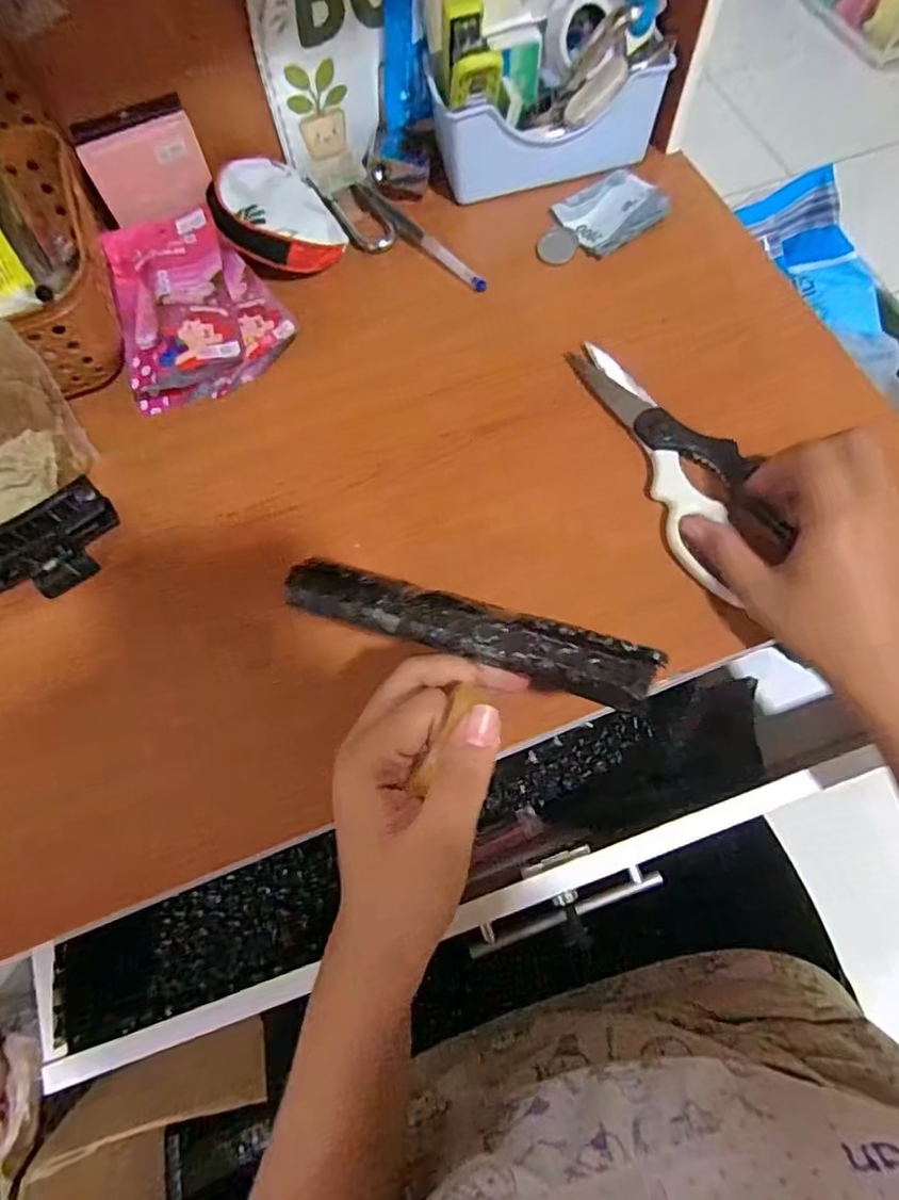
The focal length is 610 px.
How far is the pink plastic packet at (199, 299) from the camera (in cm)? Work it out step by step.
Edge pixels: (175, 219), (222, 397)
Actual span ~ 12.5 cm
Span in the image = sqrt((222 - 175)**2 + (397 - 219)**2) = 184 px
Distance = focal length * actual span / span in the image = 610 * 12.5 / 184 = 41.4 cm
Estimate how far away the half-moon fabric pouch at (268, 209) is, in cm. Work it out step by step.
Edge pixels: (222, 166), (326, 270)
Actual span ~ 10.5 cm
Span in the image = sqrt((326 - 222)**2 + (270 - 166)**2) = 147 px
Distance = focal length * actual span / span in the image = 610 * 10.5 / 147 = 43.6 cm
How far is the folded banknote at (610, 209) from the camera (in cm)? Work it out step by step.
Edge pixels: (570, 234), (655, 185)
Actual span ~ 7.1 cm
Span in the image = sqrt((655 - 570)**2 + (234 - 185)**2) = 98 px
Distance = focal length * actual span / span in the image = 610 * 7.1 / 98 = 44.2 cm
